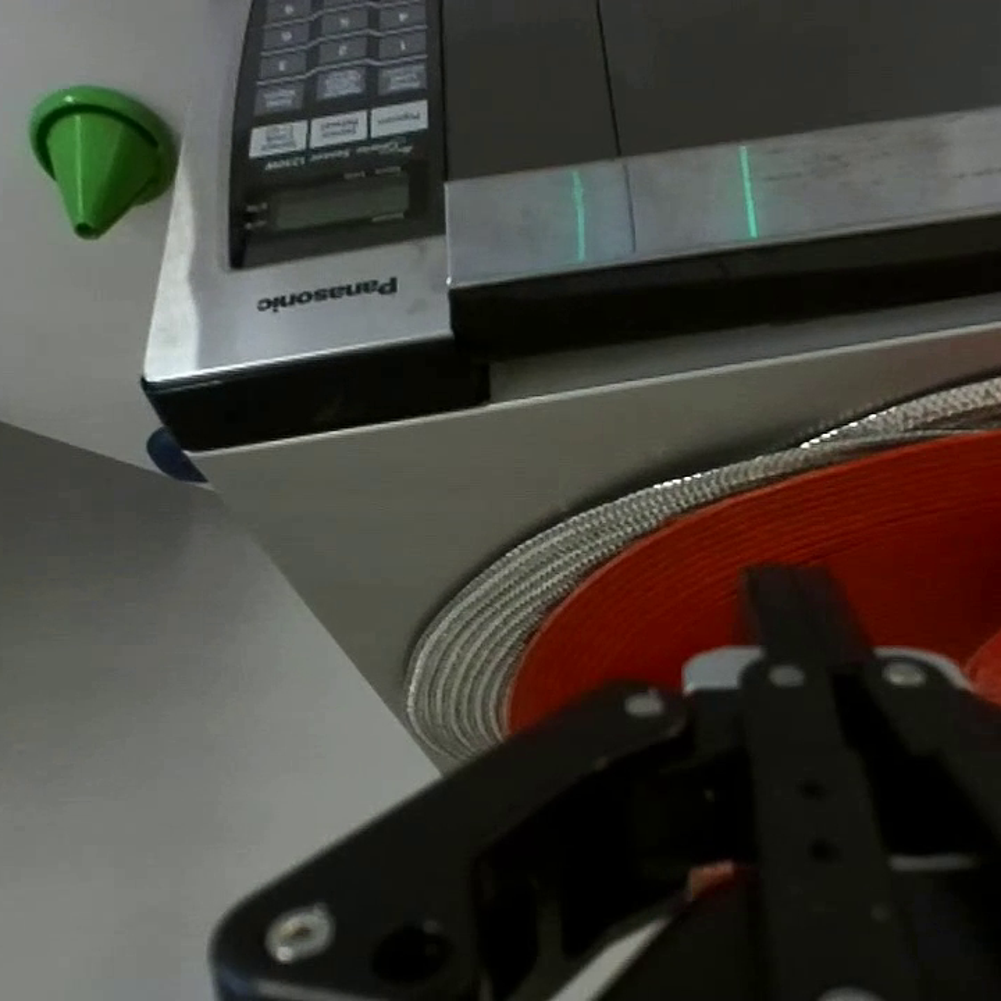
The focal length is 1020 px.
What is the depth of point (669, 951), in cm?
8.8
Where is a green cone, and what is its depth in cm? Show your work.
Position in the image: (99, 141)
Edges: (51, 177), (160, 122)
Size in pixels = sqrt((160 - 51)^2 + (177 - 122)^2) = 122 px
True size: about 6.3 cm
Distance = focal length * true size / size in pixels = 1020 * 6.3 / 122 = 52.7 cm
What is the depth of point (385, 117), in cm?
32.9
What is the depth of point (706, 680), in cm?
13.7
